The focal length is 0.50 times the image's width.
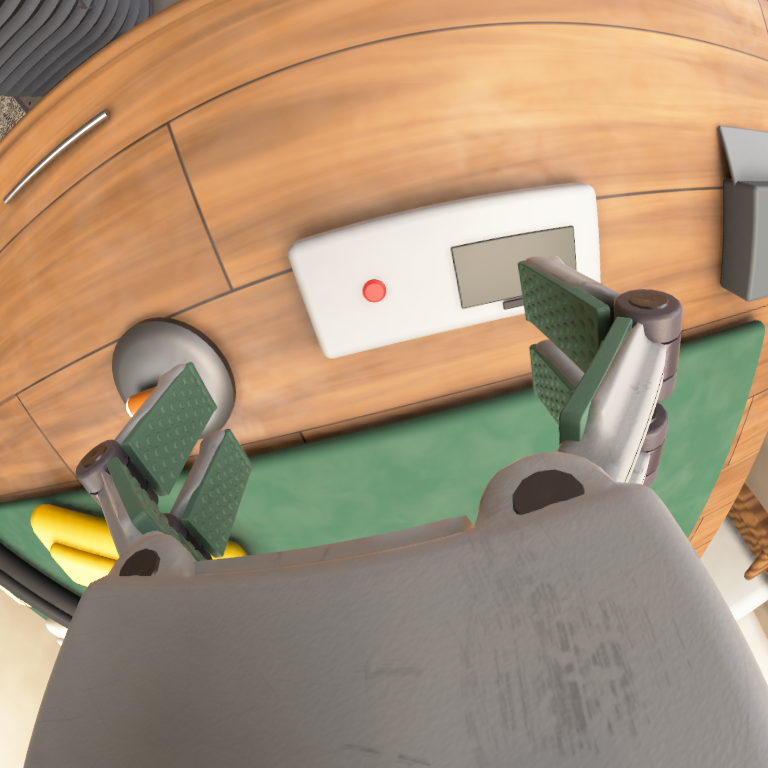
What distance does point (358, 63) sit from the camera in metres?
0.187

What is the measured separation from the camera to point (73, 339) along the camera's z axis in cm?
27.8

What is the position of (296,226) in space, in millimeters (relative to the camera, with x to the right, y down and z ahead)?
(-61, -109, 246)

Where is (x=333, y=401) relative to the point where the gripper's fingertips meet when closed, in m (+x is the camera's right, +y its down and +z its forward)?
(-0.037, 0.018, 0.197)

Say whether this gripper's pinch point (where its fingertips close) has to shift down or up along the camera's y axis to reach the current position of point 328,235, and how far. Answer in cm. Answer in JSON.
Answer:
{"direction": "up", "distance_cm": 9.3}

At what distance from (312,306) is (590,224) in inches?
8.03

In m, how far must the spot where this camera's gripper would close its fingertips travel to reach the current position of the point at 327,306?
0.139

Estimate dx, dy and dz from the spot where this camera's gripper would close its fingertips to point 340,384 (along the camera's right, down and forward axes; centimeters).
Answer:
(-3.0, 0.3, 18.8)

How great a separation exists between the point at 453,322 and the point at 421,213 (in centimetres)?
7.9

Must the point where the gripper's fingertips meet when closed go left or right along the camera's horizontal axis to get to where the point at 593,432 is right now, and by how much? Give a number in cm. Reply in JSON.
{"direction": "right", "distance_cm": 3.5}

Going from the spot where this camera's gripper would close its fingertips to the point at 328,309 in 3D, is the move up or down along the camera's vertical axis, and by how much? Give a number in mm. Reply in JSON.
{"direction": "up", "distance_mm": 48}

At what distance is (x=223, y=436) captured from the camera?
133mm

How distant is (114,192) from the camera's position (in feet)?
0.710

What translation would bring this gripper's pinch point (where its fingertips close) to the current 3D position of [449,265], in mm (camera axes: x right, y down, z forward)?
(49, -76, 114)

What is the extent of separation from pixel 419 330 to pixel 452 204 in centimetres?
9.0

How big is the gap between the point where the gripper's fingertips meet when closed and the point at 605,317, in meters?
0.079

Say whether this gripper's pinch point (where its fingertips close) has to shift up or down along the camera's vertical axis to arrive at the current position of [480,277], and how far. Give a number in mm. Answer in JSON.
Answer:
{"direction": "up", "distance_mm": 69}

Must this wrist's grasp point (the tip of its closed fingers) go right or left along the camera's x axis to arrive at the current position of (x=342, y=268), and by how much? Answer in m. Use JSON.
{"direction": "left", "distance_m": 0.021}

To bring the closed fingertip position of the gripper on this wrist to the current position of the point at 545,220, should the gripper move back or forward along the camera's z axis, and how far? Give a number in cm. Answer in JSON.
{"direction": "forward", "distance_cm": 9.7}

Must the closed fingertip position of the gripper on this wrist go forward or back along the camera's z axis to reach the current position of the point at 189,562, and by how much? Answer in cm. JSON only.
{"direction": "back", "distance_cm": 8.2}
